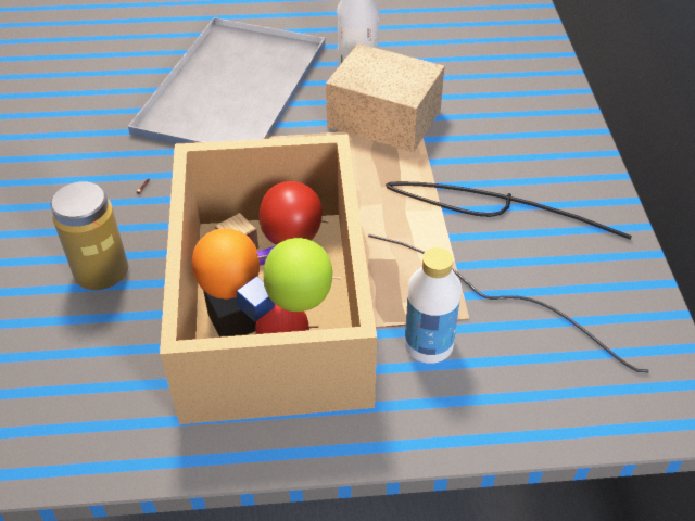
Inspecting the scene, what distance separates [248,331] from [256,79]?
0.477 meters

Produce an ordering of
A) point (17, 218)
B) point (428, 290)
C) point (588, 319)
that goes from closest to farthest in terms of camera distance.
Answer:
point (428, 290)
point (588, 319)
point (17, 218)

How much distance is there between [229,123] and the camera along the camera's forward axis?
120.6 centimetres

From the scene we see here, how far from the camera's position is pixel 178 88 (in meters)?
1.262

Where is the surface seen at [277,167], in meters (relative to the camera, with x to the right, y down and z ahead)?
(-0.082, -0.109, 1.015)

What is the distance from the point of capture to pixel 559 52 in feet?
4.370

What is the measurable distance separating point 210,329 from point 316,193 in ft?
0.709

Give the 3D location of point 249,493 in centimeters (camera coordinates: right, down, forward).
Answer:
(-9.5, 22.5, 83.1)

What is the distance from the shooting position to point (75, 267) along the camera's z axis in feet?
3.202

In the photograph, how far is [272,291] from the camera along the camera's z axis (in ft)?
2.747

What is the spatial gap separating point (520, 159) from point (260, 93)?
388mm

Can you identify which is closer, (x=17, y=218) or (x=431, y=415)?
(x=431, y=415)

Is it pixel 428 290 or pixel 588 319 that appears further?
pixel 588 319

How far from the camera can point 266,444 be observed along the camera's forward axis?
866 mm

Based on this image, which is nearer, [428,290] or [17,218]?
[428,290]

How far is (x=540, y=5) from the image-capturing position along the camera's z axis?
142.5 centimetres

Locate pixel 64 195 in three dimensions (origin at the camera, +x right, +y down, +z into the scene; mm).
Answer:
(-306, -70, 939)

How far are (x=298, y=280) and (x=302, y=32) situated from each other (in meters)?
0.670

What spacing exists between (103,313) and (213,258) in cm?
18.6

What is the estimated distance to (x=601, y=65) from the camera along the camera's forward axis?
150.8 cm

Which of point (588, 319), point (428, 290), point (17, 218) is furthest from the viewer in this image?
point (17, 218)

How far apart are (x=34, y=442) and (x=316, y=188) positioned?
424mm

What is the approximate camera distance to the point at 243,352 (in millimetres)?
801
